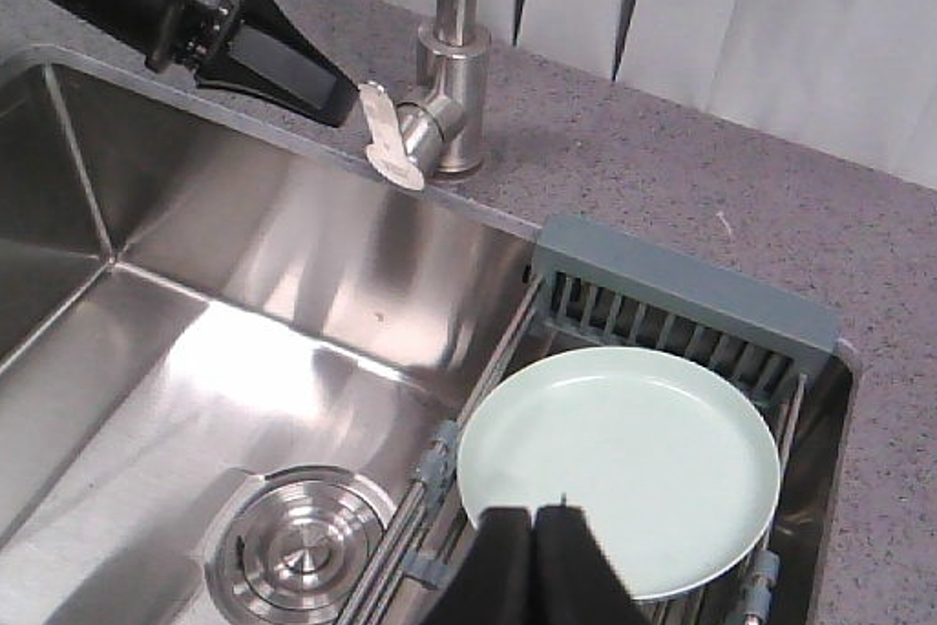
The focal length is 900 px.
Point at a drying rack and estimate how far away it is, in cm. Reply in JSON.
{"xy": [603, 287], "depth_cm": 57.0}
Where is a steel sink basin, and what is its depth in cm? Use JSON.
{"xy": [218, 337], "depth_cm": 73.8}
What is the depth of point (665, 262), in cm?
56.9
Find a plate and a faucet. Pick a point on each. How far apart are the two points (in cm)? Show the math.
Plate: at (632, 434), depth: about 54.6 cm
Faucet: at (430, 132), depth: about 53.4 cm
Gap in the image plane: about 21.7 cm
Depth gap = 54.6 - 53.4 = 1.2 cm
Straight-line distance = sqrt(gap in the image plane^2 + depth gap^2) = sqrt(21.7^2 + 1.2^2) = 21.7 cm
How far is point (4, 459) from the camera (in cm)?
65.0
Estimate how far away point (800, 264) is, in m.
0.589
